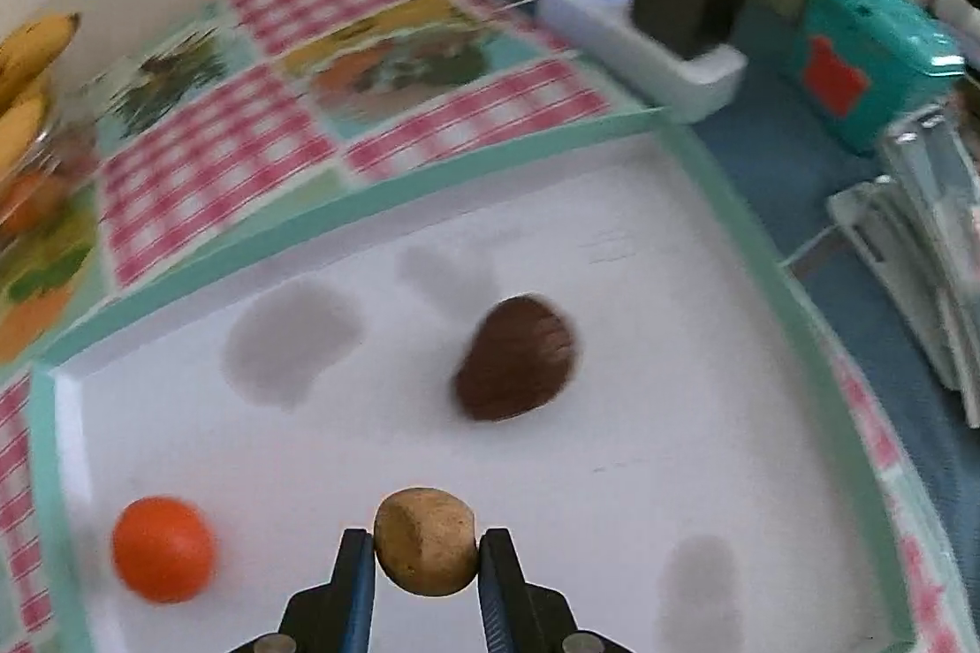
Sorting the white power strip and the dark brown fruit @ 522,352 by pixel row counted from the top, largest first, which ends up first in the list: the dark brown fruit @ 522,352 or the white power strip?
The dark brown fruit
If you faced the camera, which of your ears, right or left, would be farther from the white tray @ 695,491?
Right
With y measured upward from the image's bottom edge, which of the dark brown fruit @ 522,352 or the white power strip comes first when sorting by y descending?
The white power strip
